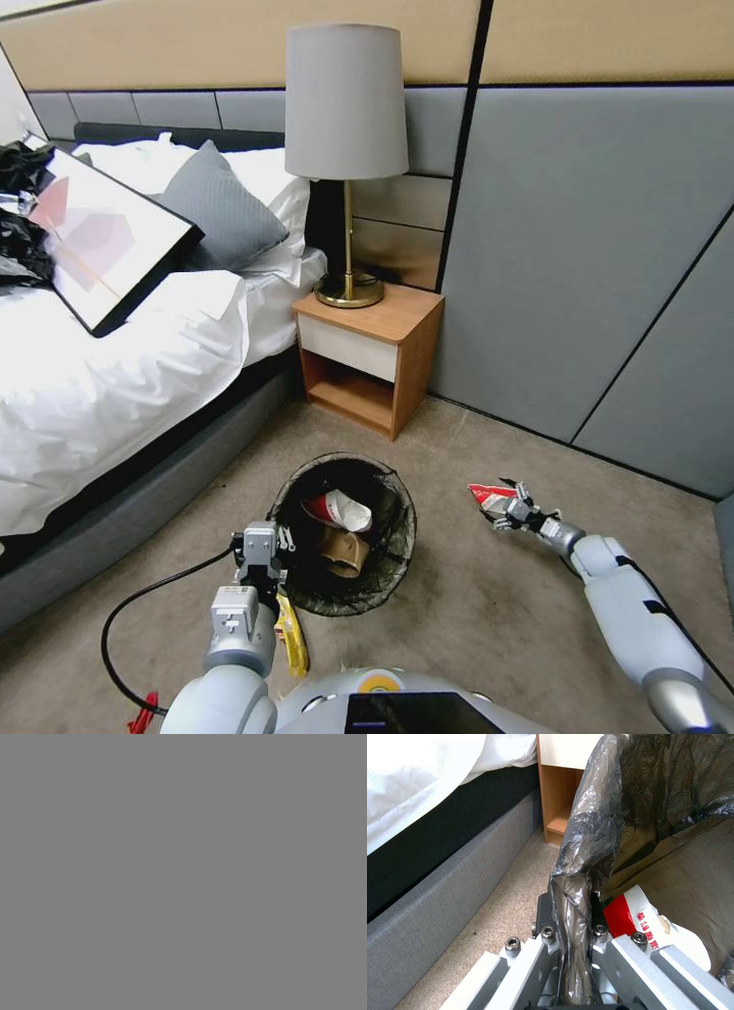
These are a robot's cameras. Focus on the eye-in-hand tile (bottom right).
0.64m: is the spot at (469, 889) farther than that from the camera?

No.

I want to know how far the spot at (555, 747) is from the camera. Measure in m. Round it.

I'd estimate 0.58m.

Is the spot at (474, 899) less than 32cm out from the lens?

No.

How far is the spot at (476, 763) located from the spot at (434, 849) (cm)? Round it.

Estimated: 17cm.

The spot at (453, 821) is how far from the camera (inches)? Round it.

Looks like 16in.

